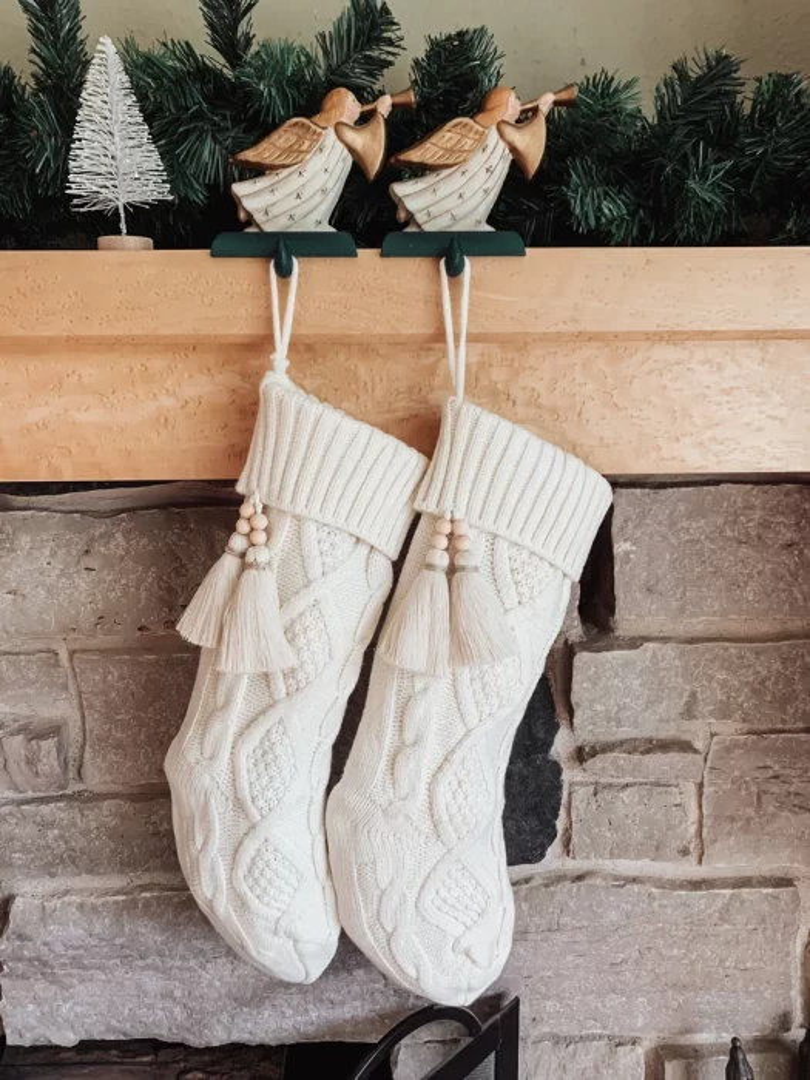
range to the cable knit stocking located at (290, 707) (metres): 1.058
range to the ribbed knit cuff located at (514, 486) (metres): 1.039
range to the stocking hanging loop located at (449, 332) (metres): 1.034
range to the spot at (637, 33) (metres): 1.170
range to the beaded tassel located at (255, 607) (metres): 1.024
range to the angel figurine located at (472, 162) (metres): 1.010
